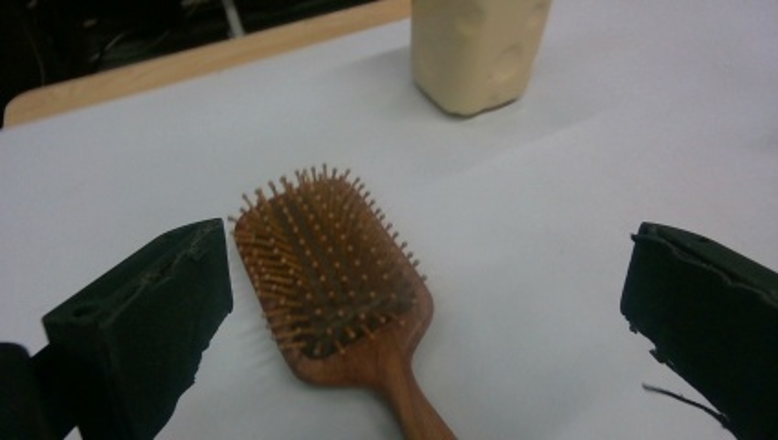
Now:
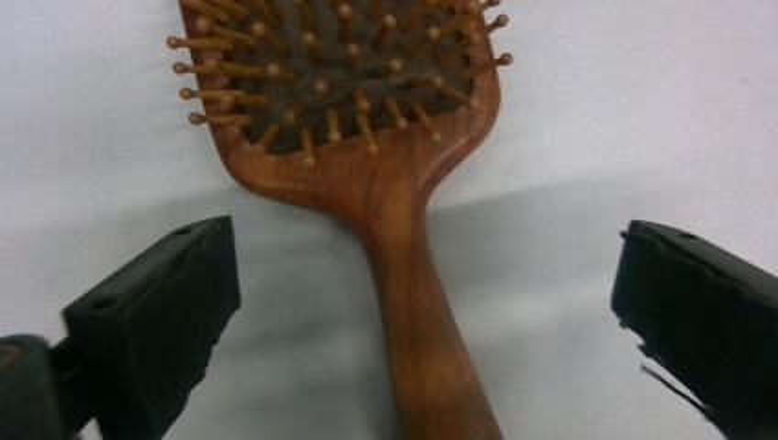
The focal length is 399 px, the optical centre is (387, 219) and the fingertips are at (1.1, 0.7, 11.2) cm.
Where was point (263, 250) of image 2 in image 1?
[322, 426]
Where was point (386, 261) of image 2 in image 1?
[396, 402]
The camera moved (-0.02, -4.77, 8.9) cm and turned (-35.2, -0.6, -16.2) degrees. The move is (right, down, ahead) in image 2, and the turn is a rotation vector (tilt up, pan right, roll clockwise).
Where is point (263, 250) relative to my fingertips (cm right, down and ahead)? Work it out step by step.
Same point in image 1: (322, 426)
Lens distortion: small
With the camera's turn undone = (322, 426) rotated by (35.2, 0.6, 16.2) degrees = (315, 145)
Parallax in y = 145 - 250 = -105 px
Pixels from centre = 145 - 219 = -74 px
Depth = (focal length * move down - pixels from centre * move ahead) / parallax = (399 * (-4.77) - (-74) * 8.9) / (-105) = (-1903.23 - (-658.6)) / (-105) = -1244.63 / (-105) = 11.9 cm
Right of the camera = (x - centre x) * depth / focal length = (263 - 387) * 11.9 / 399 = -3.7 cm
Down from the camera = (y - centre y) * depth / focal length = (250 - 219) * 11.9 / 399 = 0.9 cm
Offset = (right, down, depth) - fingertips = (-3.7, 0.9, 11.9) - (1.1, 0.7, 11.2) = (-4.8, 0.2, 0.7) cm
If I closed now, would that point be between the fingertips? maybe
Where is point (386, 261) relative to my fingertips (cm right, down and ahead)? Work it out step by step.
Same point in image 1: (396, 402)
Lens distortion: small
With the camera's turn undone = (396, 402) rotated by (35.2, 0.6, 16.2) degrees = (386, 144)
Parallax in y = 144 - 261 = -117 px
Pixels from centre = 144 - 219 = -75 px
Depth = (focal length * move down - pixels from centre * move ahead) / parallax = (399 * (-4.77) - (-75) * 8.9) / (-117) = (-1903.23 - (-667.5)) / (-117) = -1235.73 / (-117) = 10.6 cm
Right of the camera = (x - centre x) * depth / focal length = (386 - 387) * 10.6 / 399 = 0.0 cm
Down from the camera = (y - centre y) * depth / focal length = (261 - 219) * 10.6 / 399 = 1.1 cm
Offset = (right, down, depth) - fingertips = (0.0, 1.1, 10.6) - (1.1, 0.7, 11.2) = (-1.1, 0.4, -0.6) cm
If I closed now, would that point be between the fingertips? yes
